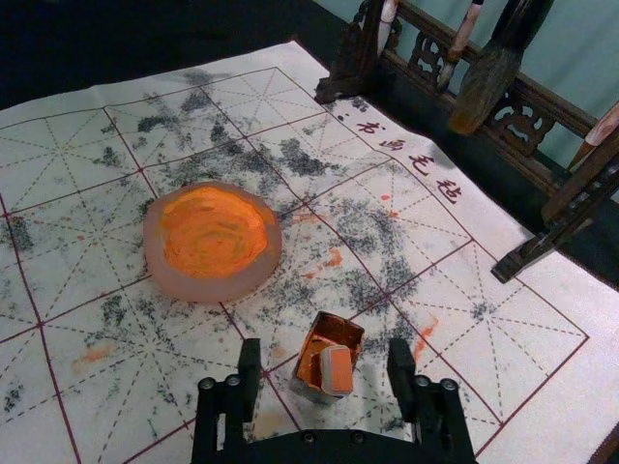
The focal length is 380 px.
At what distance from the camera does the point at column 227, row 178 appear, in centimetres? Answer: About 32.1 centimetres from the camera.
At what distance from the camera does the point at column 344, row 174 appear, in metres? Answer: Somewhere near 0.333 metres.
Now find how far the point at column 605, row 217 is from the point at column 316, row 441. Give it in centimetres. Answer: Looks like 35.8 centimetres.
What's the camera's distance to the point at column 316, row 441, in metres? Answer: Its depth is about 0.103 metres.
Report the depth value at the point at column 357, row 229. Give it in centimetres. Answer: 29.2 centimetres or so.
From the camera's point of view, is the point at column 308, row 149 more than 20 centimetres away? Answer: Yep
